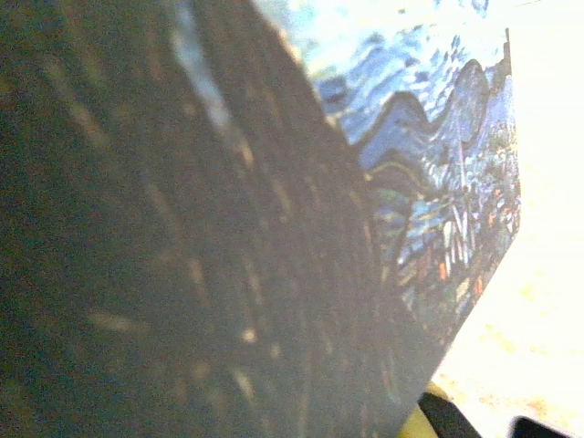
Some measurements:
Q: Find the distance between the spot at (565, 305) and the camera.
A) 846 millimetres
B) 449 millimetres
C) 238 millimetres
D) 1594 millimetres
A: B
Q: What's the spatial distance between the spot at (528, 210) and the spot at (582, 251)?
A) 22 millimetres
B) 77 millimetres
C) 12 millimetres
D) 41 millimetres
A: B
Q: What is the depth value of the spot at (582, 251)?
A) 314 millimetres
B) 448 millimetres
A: B
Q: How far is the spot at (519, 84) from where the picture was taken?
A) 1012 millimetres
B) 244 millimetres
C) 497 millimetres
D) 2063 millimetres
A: C
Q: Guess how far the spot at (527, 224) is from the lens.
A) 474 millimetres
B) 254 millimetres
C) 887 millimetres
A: A
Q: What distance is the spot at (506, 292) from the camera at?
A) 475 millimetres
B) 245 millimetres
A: A
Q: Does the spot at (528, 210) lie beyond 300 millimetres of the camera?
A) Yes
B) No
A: A
